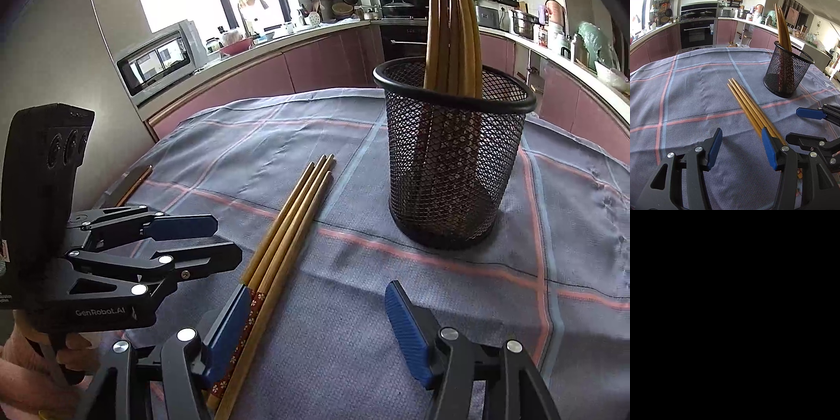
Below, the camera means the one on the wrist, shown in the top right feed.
The oven at 697,34 is how far from the grey-blue tablecloth at 684,97? No need to be exact. Don't use digits. two hundred twenty-seven centimetres
Distance of the oven at 697,34 from the lens? No need to be exact. Don't use digits. one hundred sixty-six centimetres
What's the depth to the grey-blue tablecloth at 684,97? No need to be exact. Don't use digits. sixteen centimetres
How far back from the spot at 714,82 is the spot at 712,27 along the optical axis? No need to be exact. Don't use digits. one hundred forty-three centimetres
Estimate the camera's range to the spot at 755,39. No need to be exact. Don't use digits. one hundred six centimetres
What depth would a depth sensor at the camera report for the spot at 684,99? No need to be exact. Don't use digits. sixteen centimetres
